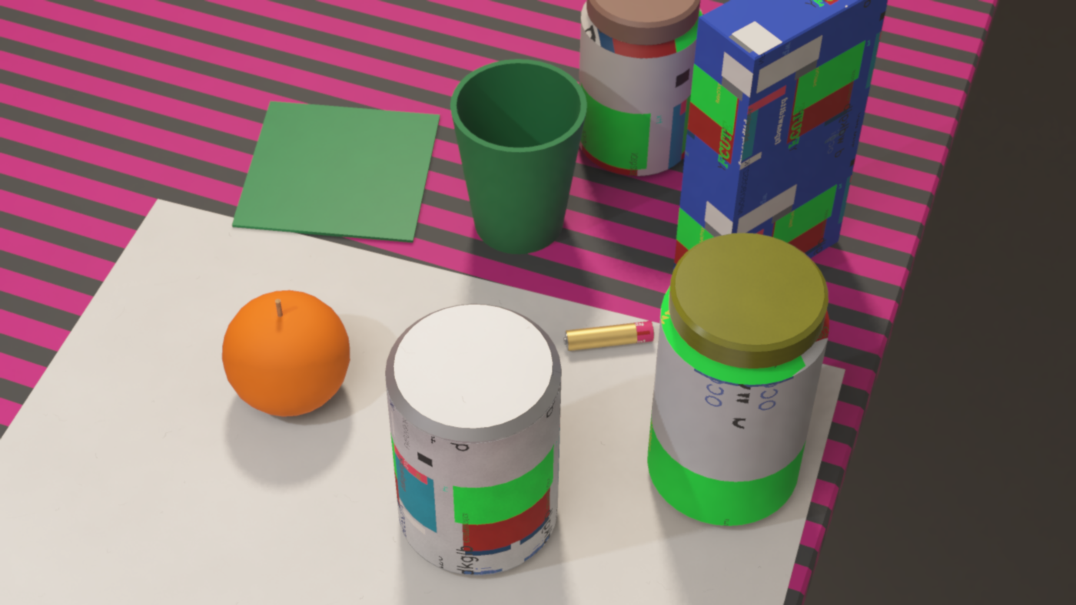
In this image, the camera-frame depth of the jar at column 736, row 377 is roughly 71 cm.
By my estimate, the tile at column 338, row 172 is 94 cm from the camera.
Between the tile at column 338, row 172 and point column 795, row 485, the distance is 31 cm.
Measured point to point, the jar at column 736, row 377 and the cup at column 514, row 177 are 19 cm apart.
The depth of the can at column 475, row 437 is 69 cm.
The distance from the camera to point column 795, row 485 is 80 cm.
